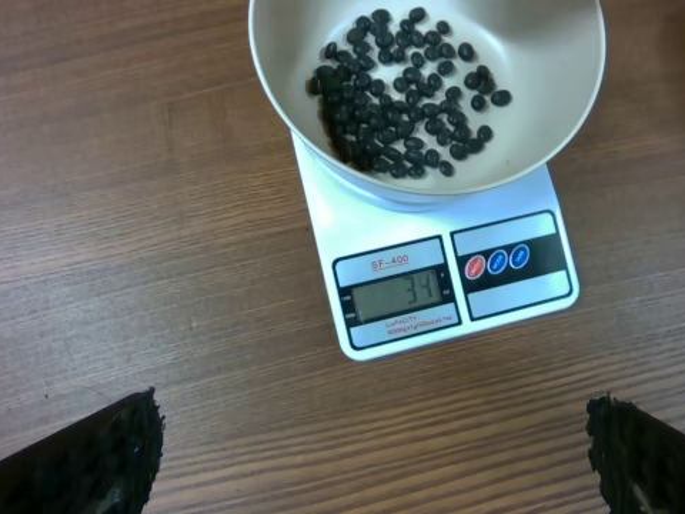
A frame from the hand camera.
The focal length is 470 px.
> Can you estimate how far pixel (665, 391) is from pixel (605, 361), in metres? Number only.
0.044
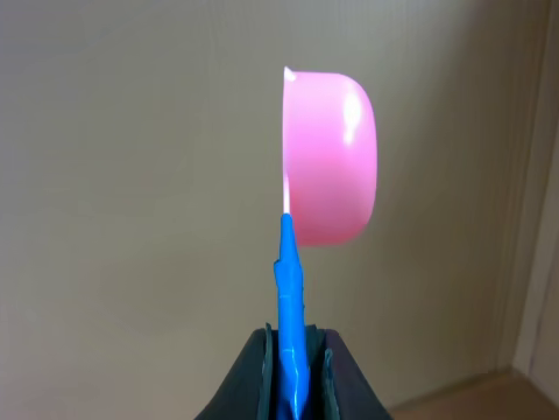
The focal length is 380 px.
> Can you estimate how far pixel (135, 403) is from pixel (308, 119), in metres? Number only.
0.482
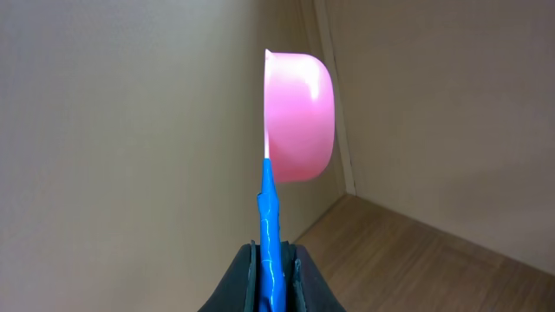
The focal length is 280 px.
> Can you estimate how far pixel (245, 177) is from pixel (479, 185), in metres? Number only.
0.462
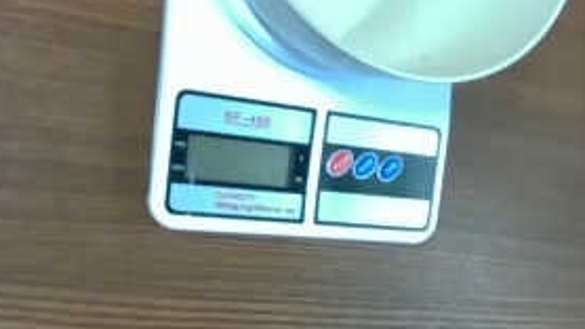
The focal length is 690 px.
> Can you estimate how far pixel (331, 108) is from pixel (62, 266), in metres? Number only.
0.143
